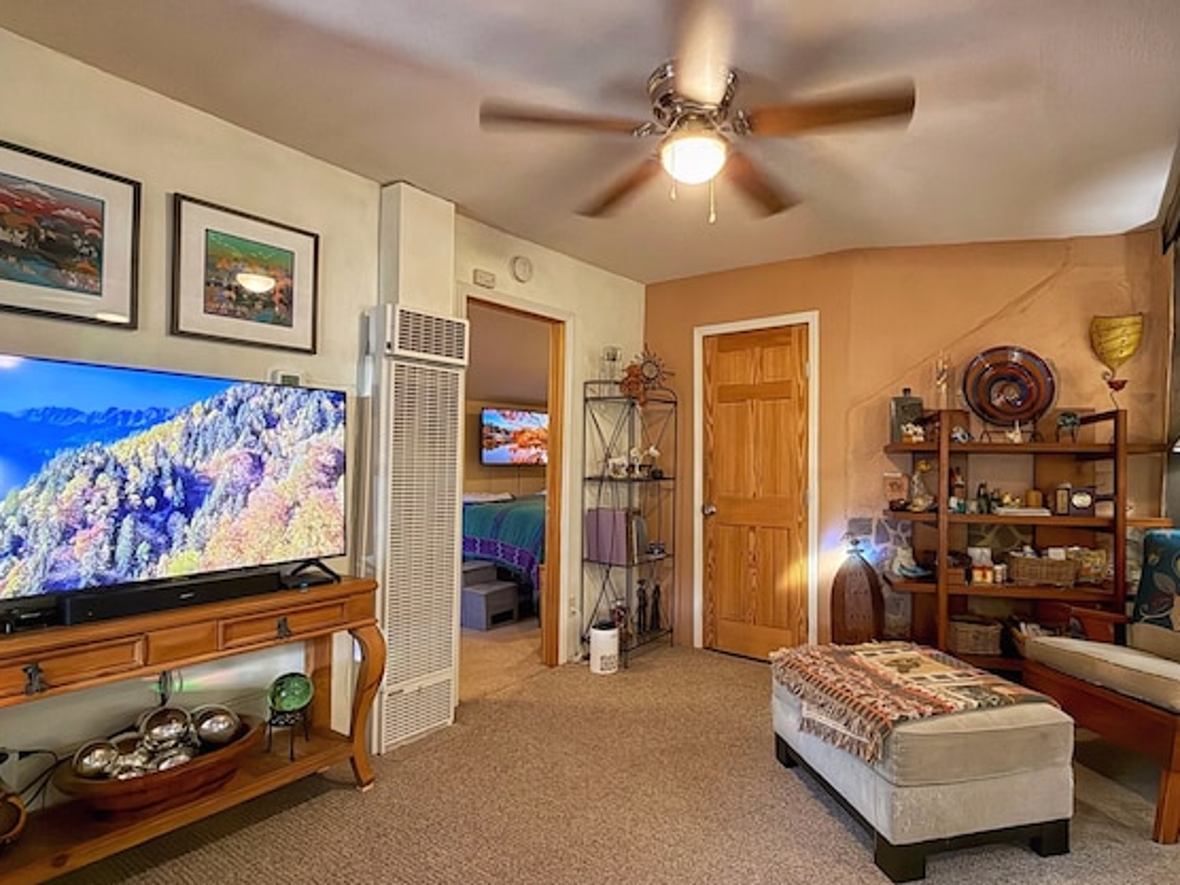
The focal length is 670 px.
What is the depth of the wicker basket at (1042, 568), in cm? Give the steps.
Opposite edges: (1007, 568), (1077, 575)
Actual span ≈ 34.7 cm
Span in the image = √((1077 − 1007)² + (575 − 568)²) = 70 px
Depth = focal length × actual span / span in the image = 670 × 34.7 / 70 = 332.1 cm
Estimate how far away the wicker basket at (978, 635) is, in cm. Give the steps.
Opposite edges: (948, 635), (1002, 635)
Actual span ≈ 27.7 cm
Span in the image = 1002 − 948 = 54 px
Depth = focal length × actual span / span in the image = 670 × 27.7 / 54 = 343.7 cm
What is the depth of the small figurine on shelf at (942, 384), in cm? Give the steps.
Opposite edges: (942, 354), (941, 409)
Actual span ≈ 31.2 cm
Span in the image = √((942 − 941)² + (409 − 354)²) = 55 px
Depth = focal length × actual span / span in the image = 670 × 31.2 / 55 = 380.1 cm
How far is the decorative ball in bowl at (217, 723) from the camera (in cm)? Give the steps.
Opposite edges: (192, 726), (241, 726)
Actual span ≈ 16.4 cm
Span in the image = 241 − 192 = 49 px
Depth = focal length × actual span / span in the image = 670 × 16.4 / 49 = 224.2 cm
